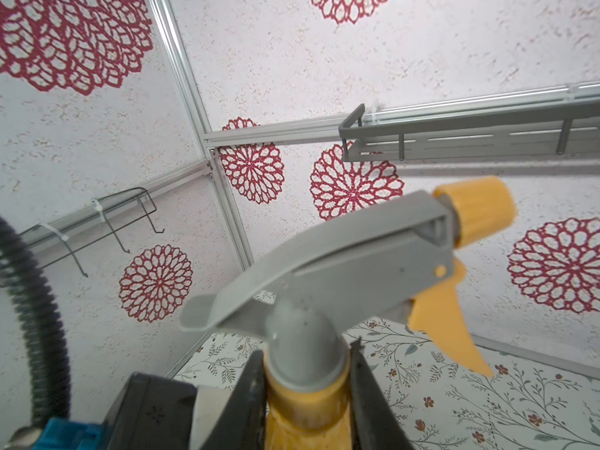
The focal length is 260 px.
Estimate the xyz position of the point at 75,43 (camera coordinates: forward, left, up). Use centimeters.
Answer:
(46.4, 39.8, 30.0)

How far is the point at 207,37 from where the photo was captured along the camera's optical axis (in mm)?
547

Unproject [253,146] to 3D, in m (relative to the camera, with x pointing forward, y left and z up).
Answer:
(0.622, 0.112, 0.177)

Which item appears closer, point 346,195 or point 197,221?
point 346,195

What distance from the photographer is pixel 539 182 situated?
1.212 feet

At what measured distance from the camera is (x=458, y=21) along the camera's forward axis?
331mm

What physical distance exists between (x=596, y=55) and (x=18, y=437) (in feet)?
1.746

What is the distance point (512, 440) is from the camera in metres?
0.370

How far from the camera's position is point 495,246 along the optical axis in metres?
0.444

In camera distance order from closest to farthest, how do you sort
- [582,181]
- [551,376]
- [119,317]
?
[582,181] < [551,376] < [119,317]

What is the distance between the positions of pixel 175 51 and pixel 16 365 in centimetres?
62.6

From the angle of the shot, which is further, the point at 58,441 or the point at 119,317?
the point at 119,317

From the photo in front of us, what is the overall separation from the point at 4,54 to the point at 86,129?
0.414 feet

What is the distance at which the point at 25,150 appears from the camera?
1.399ft

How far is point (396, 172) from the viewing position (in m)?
0.474

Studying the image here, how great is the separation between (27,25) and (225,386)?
68.0cm

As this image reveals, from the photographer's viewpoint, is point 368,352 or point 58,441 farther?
point 368,352

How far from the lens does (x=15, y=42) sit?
407 millimetres

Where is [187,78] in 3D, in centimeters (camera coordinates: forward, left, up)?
(61.0, 26.5, 32.1)

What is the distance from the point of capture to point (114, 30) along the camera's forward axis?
0.509 metres

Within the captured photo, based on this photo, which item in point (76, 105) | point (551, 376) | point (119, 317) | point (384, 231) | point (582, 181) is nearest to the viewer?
point (384, 231)

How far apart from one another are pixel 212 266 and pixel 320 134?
47.7cm

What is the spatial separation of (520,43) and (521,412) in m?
0.498
